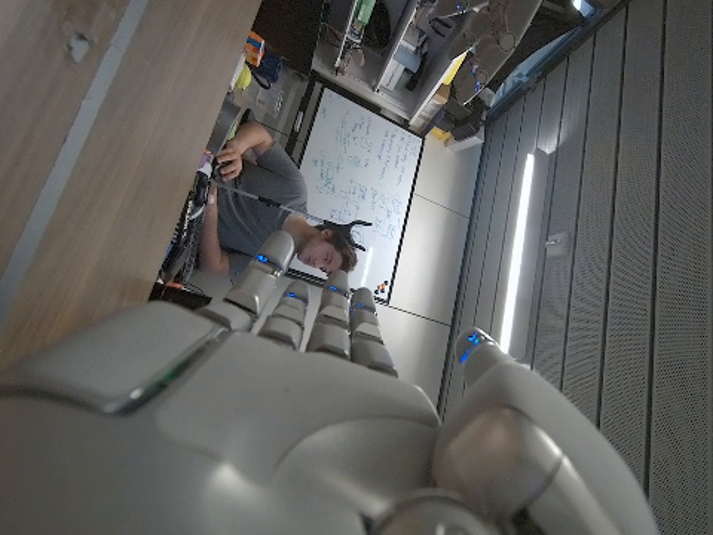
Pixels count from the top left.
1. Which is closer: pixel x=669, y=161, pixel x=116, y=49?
Pixel x=116, y=49
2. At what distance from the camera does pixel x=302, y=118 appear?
2.2m
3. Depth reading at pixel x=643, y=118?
1.5m
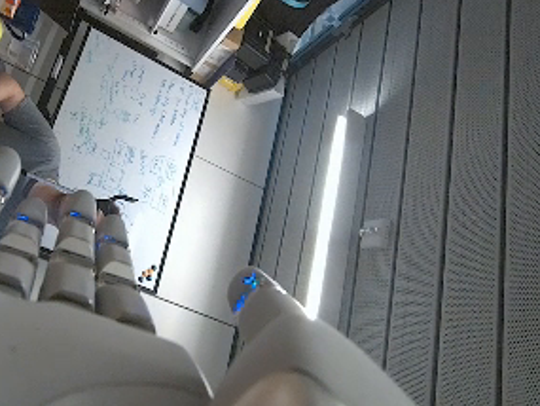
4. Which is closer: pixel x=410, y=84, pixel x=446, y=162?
Pixel x=446, y=162
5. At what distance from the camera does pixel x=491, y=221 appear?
1.7m
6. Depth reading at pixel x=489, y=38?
2.0m
